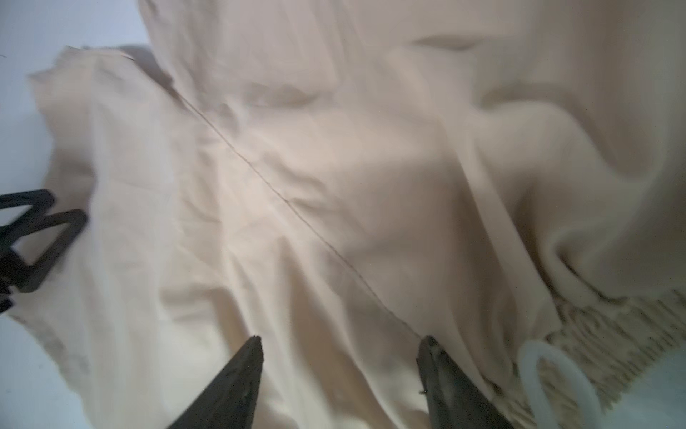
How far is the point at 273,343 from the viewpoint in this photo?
0.142 m

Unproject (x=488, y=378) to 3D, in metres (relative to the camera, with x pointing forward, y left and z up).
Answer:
(0.113, -0.069, -0.074)

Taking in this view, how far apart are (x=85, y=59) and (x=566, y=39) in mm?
404

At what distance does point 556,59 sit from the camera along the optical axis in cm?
11.0

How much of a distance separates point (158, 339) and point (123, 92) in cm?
20.1

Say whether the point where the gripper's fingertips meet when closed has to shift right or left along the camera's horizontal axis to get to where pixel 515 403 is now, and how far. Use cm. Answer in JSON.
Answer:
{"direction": "right", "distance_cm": 8.2}

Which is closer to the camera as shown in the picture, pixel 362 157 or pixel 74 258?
pixel 362 157

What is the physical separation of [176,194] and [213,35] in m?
0.121

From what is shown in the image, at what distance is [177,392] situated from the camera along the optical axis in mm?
173

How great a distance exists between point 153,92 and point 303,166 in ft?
0.527

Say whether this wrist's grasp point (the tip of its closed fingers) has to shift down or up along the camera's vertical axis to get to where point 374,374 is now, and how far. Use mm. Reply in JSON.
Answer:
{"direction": "down", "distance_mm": 27}

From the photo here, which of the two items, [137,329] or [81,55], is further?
[81,55]

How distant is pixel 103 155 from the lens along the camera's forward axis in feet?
0.732

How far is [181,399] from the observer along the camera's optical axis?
17.2cm

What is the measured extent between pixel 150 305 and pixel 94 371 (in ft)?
0.339

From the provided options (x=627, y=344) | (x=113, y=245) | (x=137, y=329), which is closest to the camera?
(x=627, y=344)

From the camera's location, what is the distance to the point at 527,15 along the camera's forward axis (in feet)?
0.383

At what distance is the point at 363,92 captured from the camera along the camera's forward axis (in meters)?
0.138

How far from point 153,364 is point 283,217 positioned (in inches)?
6.28

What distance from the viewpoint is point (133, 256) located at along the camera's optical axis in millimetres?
202

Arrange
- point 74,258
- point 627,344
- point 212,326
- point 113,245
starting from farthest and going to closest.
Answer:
point 74,258 > point 113,245 > point 212,326 > point 627,344

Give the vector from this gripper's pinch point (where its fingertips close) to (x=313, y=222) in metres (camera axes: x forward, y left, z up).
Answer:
(0.038, 0.015, 0.045)

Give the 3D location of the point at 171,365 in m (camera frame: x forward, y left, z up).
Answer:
(0.175, 0.124, -0.106)

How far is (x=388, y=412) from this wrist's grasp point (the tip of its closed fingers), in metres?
0.054

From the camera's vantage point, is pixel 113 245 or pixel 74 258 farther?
pixel 74 258

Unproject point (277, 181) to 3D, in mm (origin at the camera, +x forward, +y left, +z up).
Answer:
(144, 38, 16)

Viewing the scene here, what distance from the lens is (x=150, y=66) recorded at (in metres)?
0.218
